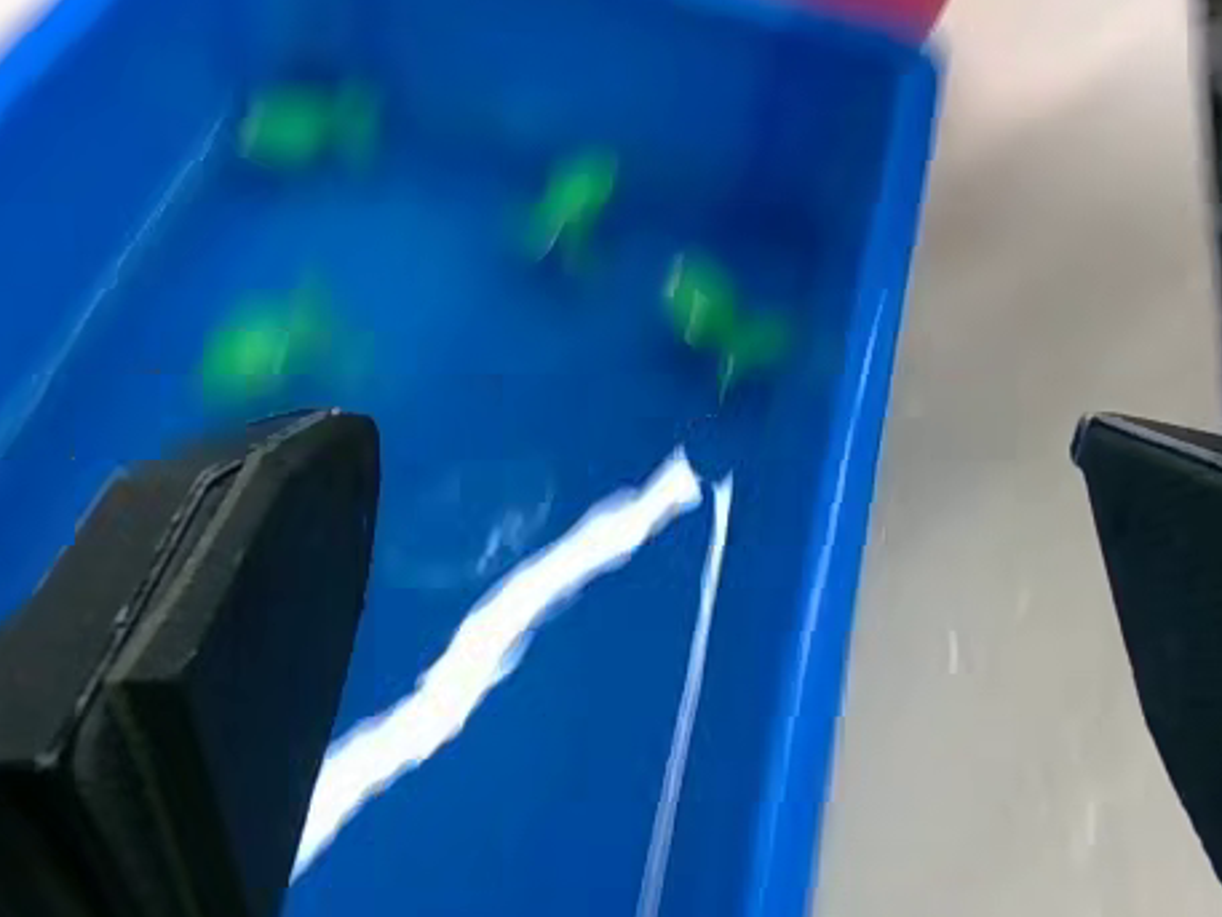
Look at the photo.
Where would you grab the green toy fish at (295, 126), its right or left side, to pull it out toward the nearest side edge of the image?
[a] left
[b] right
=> [a]
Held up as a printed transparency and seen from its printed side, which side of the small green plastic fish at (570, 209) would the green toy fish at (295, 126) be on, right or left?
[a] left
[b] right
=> [a]
